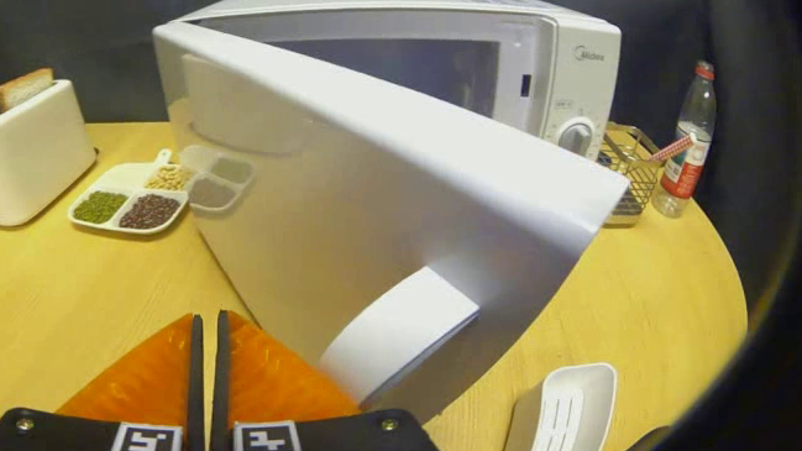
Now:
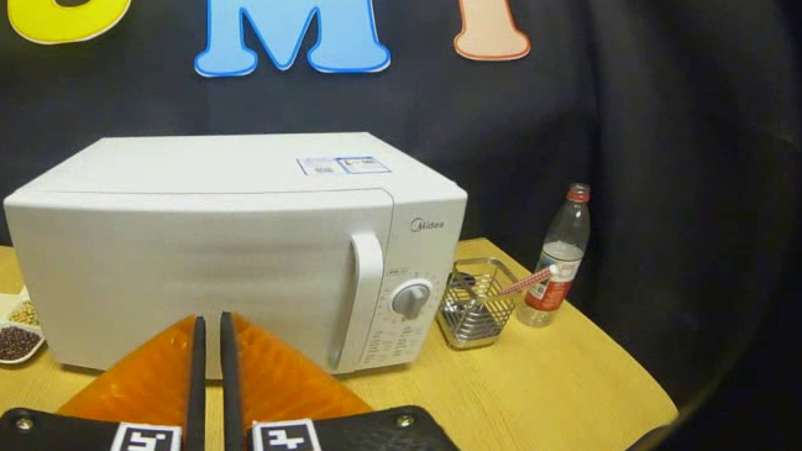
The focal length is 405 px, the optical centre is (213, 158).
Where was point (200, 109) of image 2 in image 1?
out of view
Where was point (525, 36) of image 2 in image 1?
out of view
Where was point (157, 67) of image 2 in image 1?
out of view
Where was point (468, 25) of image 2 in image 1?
out of view
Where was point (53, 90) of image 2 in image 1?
out of view
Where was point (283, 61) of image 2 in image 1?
out of view
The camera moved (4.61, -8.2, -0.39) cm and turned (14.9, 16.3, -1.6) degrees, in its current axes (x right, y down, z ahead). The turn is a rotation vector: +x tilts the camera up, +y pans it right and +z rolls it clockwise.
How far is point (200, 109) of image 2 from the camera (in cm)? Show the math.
In image 1: out of view, so can't triangulate
Depth ~ 73.5 cm
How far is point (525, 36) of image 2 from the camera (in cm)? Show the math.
In image 1: out of view, so can't triangulate
Depth ~ 58.7 cm
